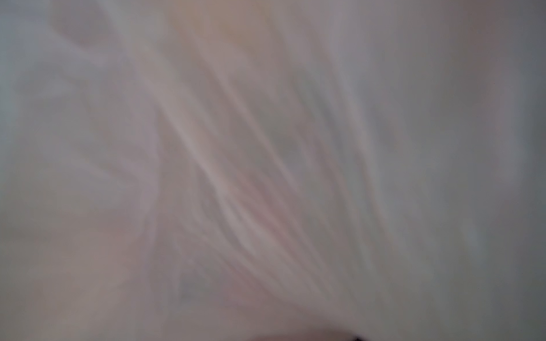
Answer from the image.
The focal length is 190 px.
### Depth reading at pixel (77, 35)? Roughly is fine. Spell it out.
Six inches

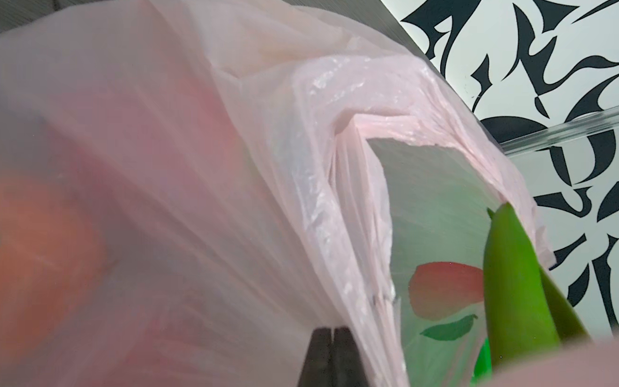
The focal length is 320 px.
### Depth reading at pixel (550, 234)? Roughly is fine. Spell it out.
Thirty inches

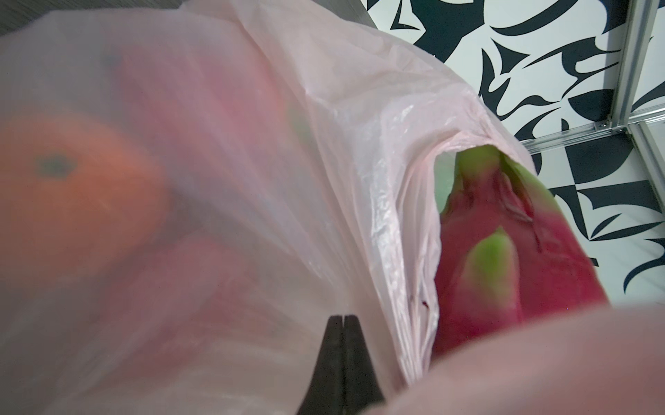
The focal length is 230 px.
### Depth reading at pixel (532, 119)? Roughly is fine. Spell it out.
Twenty-nine inches

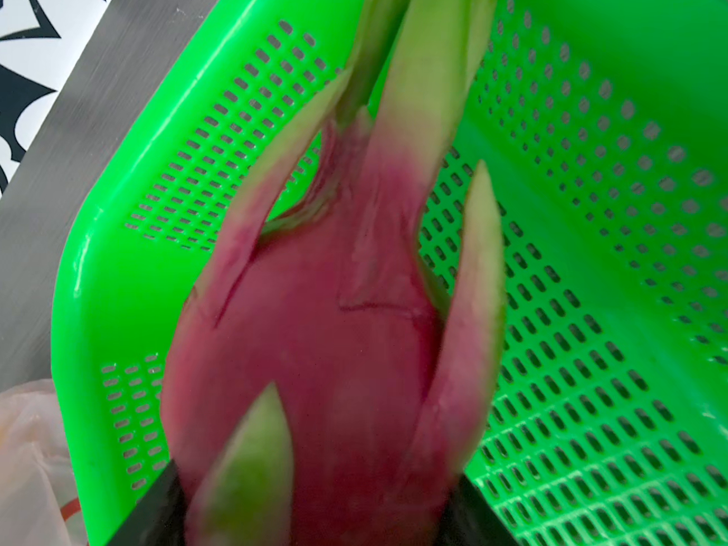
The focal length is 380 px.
### Depth reading at pixel (621, 42)? Roughly is fine. Spell it out.
Four inches

